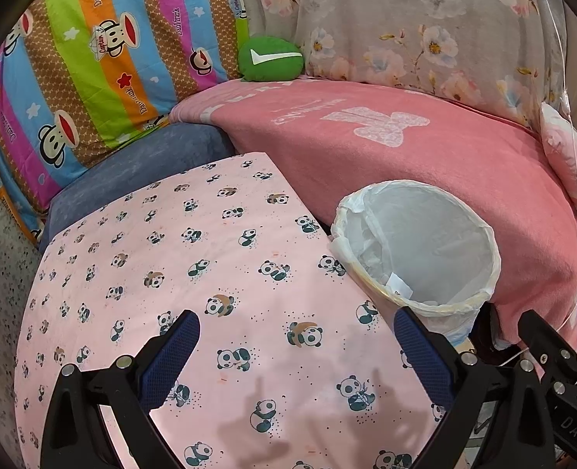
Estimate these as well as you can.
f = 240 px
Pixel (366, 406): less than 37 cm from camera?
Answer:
Yes.
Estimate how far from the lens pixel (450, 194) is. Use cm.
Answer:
About 32.7 cm.
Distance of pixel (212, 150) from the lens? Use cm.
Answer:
About 76.0 cm.
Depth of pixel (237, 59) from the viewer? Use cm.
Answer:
About 100.4 cm.
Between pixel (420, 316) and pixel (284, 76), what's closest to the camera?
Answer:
Pixel (420, 316).
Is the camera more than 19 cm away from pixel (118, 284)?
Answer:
Yes.
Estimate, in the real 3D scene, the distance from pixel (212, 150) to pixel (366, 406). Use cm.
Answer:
About 81.4 cm.
